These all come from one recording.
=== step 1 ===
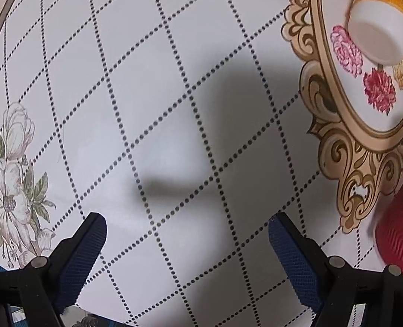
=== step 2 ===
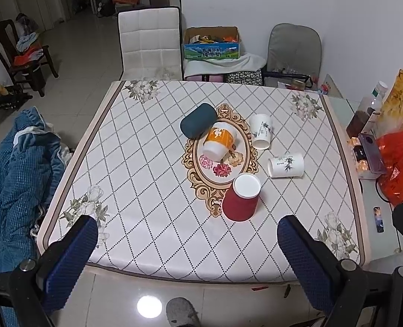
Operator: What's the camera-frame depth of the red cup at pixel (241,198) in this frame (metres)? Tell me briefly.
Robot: Around 0.453 m.
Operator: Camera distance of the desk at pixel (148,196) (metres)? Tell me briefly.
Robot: Estimated at 0.558 m.
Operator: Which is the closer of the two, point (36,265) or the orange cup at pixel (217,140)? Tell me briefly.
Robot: Point (36,265) is in front.
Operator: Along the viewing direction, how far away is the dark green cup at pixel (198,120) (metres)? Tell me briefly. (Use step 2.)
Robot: 0.639 m.
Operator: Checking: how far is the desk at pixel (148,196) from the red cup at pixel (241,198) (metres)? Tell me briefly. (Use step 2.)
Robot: Around 0.238 m, point to point.
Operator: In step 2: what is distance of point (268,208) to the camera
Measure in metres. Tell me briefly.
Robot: I'd estimate 0.545 m.
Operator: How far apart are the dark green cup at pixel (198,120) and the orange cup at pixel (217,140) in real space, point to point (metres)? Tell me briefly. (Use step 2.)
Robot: Somewhere around 0.099 m.
